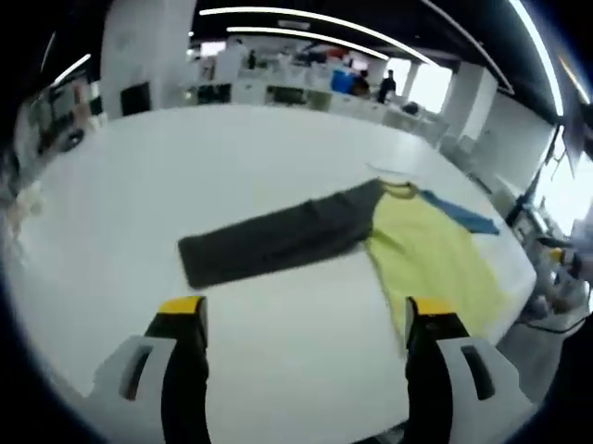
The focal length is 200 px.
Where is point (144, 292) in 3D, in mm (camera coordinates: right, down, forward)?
(-218, 104, 185)

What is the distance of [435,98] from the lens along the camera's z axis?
12.077ft

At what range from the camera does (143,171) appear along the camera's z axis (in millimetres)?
360

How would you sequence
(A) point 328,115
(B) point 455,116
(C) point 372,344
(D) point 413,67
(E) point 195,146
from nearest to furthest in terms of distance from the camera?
(C) point 372,344 → (E) point 195,146 → (A) point 328,115 → (B) point 455,116 → (D) point 413,67

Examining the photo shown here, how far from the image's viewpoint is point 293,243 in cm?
30.1

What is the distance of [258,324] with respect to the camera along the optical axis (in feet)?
0.673

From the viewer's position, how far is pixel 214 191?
0.356 m

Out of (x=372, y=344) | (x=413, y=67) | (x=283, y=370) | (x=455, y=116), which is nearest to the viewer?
(x=283, y=370)

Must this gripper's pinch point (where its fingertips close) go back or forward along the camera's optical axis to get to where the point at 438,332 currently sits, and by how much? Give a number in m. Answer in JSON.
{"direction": "back", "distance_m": 0.063}

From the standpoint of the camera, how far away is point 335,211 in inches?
14.72

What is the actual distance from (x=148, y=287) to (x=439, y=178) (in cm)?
92.4

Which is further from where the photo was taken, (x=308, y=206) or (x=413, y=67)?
(x=413, y=67)

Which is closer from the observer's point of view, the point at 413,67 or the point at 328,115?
the point at 328,115

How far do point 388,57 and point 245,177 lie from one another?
714.7cm

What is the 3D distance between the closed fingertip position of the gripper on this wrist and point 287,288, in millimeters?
133

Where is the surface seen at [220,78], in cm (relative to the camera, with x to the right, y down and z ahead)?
(-95.7, -156.4, 167.0)

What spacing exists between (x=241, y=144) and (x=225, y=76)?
1.935m

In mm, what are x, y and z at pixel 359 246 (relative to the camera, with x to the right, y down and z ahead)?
(94, 51, 324)

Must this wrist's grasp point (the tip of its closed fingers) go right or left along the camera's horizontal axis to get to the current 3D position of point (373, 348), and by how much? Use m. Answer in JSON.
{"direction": "right", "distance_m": 0.091}

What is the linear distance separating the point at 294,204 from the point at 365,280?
18.7 cm

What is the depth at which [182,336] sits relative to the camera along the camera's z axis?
0.062 metres

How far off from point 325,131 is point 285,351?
728mm

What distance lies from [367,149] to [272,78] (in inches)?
83.46

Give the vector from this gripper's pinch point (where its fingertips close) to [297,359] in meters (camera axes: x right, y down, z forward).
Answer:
(-0.005, 0.112, 0.057)

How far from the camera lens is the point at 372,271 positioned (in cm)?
29.0

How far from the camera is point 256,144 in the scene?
52.9 cm

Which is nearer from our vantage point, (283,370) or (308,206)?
(283,370)
